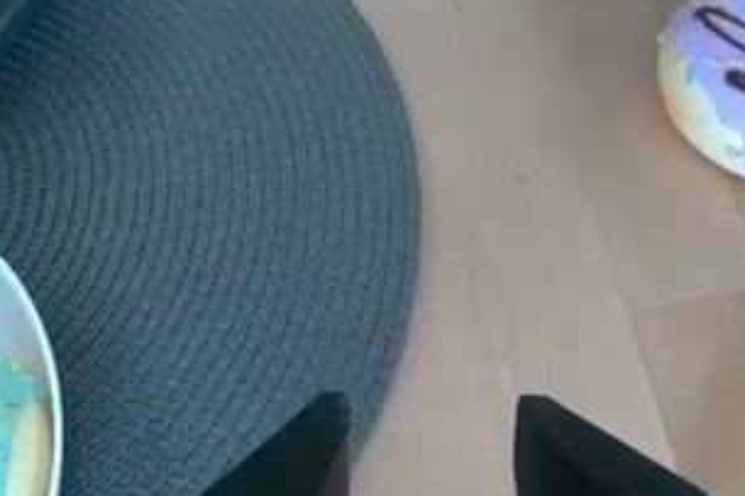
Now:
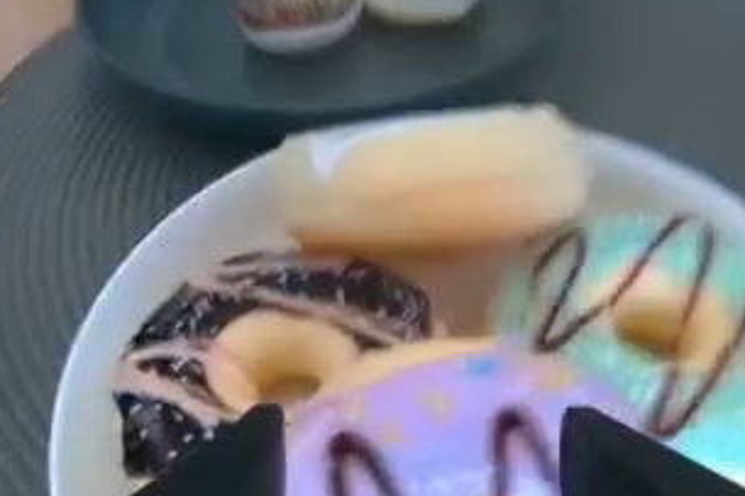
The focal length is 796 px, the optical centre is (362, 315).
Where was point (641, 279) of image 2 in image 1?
out of view
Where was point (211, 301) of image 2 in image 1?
out of view
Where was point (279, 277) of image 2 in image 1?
out of view
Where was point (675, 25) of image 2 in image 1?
[184, 25]
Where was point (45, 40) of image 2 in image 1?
out of view
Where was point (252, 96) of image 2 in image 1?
out of view
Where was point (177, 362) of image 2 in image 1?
out of view
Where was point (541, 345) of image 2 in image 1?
out of view
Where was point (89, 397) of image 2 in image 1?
out of view
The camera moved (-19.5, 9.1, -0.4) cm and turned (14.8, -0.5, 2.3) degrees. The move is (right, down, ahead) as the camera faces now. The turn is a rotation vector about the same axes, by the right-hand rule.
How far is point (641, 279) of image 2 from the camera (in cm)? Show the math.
Same point in image 1: out of view, so can't triangulate
Depth ≈ 19.9 cm
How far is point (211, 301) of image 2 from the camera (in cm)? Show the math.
Same point in image 1: out of view, so can't triangulate
Depth ≈ 19.9 cm
